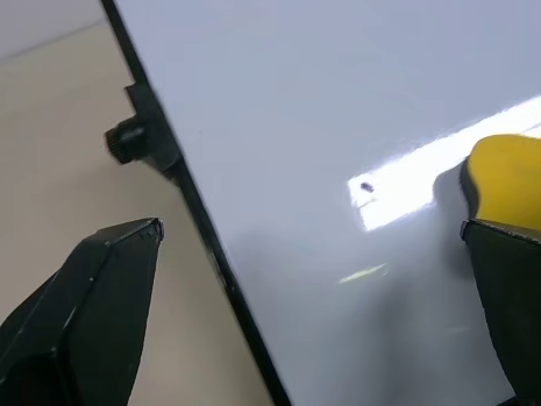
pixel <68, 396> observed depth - 6 cm
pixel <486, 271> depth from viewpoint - 9 cm
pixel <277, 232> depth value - 14 cm
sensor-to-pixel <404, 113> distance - 15 cm
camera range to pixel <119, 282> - 8 cm
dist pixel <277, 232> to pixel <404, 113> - 6 cm
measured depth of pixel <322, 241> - 14 cm
